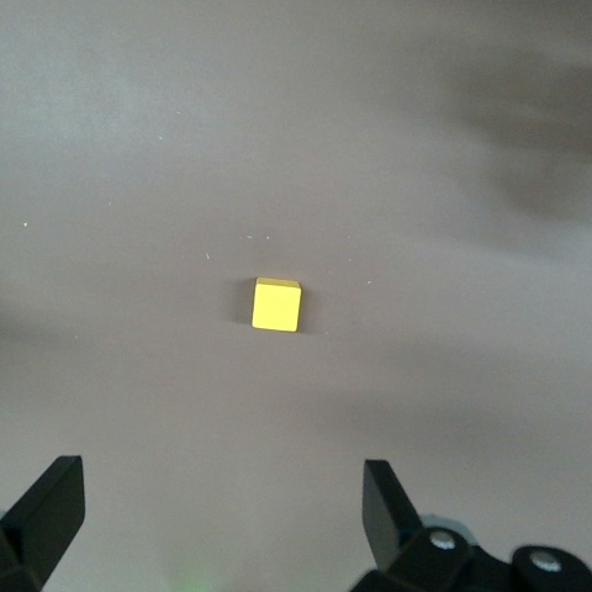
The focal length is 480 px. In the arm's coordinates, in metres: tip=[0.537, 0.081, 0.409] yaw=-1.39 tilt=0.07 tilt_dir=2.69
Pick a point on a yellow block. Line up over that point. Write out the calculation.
Yellow block: at (276, 296)
Spot straight below the gripper: (259, 295)
Error right in the picture ≈ 0.019 m
Error up in the picture ≈ -0.001 m
Picture right, in the arm's axes = (cos(yaw), sin(yaw)) = (cos(-1.39), sin(-1.39)) = (0.180, -0.984)
Picture up, in the arm's axes = (-sin(yaw), cos(yaw)) = (0.984, 0.180)
Move = error right × picture right + error up × picture up = 0.019 × (0.180, -0.984) + (-0.001) × (0.984, 0.180) = (0.002, -0.019) m
New position = tip + move = (0.537, 0.081) + (0.002, -0.019) = (0.539, 0.062) m
Distance to move = √(0.002² + (-0.019)²) = 0.019 m
Lined up before the move (within 0.02 m)? 0.019 < 0.02, so yes
